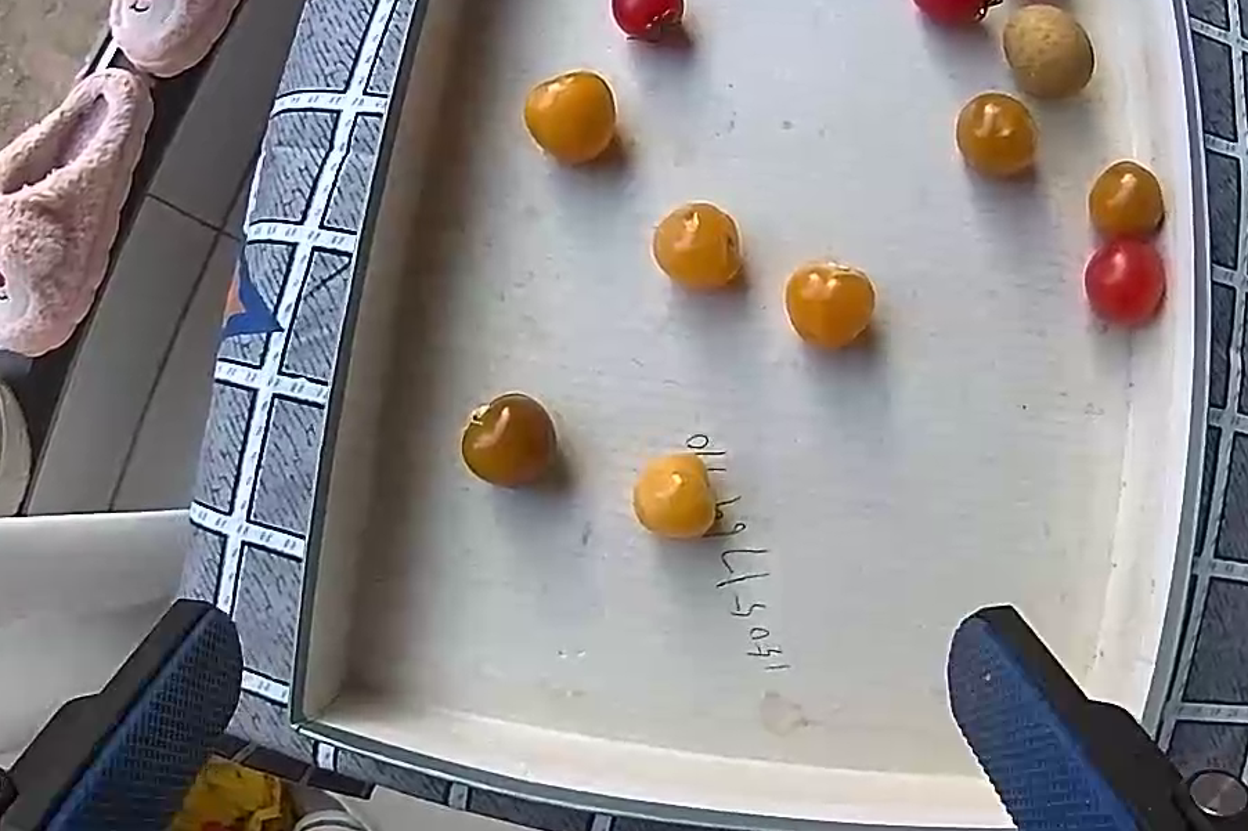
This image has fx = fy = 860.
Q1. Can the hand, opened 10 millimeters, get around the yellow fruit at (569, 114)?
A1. Nope

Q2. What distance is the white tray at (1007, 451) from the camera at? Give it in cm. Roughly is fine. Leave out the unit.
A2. 21

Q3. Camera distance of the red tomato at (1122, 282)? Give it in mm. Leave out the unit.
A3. 194

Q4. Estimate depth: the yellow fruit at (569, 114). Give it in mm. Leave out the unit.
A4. 212

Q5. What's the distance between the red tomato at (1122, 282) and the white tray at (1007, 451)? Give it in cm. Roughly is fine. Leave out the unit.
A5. 6

